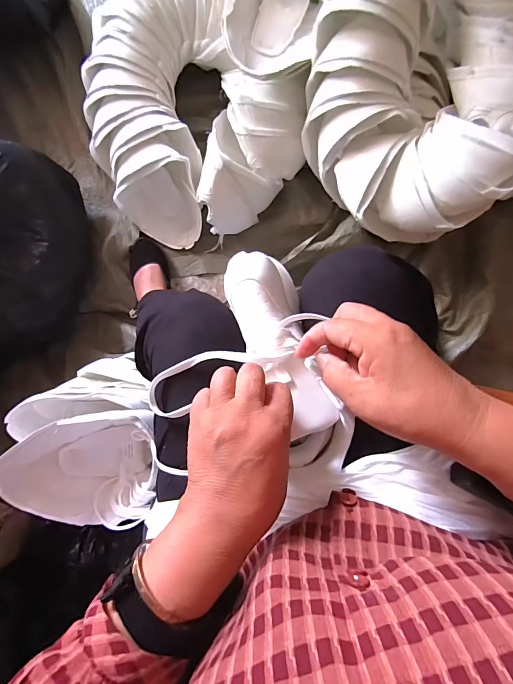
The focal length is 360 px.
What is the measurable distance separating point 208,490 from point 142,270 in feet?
2.054

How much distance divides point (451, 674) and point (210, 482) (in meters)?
0.160

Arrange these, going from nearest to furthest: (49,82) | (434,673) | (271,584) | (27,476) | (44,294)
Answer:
(434,673) < (271,584) < (27,476) < (44,294) < (49,82)

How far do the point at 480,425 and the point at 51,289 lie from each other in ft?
2.458

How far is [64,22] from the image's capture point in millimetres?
859

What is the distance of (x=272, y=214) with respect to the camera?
80.9 cm

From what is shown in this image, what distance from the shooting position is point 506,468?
240 mm

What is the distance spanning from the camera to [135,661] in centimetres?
22.5

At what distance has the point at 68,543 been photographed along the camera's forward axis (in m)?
0.737

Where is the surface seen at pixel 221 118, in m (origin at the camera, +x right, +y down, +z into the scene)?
(-0.076, -0.471, 0.755)

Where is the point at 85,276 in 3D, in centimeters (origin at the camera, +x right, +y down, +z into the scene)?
(-39.4, -15.0, 81.0)

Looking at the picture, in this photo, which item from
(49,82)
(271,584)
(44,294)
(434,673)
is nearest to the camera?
(434,673)

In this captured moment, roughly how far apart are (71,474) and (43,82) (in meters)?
0.950

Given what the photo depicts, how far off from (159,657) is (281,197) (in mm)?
788

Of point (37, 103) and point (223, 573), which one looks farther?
point (37, 103)

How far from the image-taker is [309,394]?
0.350m

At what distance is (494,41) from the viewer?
0.555m

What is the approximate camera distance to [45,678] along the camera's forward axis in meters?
0.230

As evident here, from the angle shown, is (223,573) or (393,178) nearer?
(223,573)

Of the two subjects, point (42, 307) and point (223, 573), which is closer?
point (223, 573)

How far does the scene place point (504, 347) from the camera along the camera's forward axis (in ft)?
2.551

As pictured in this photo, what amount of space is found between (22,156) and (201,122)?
0.390 metres

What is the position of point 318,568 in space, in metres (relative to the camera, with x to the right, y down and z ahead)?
(0.041, 0.154, 0.252)
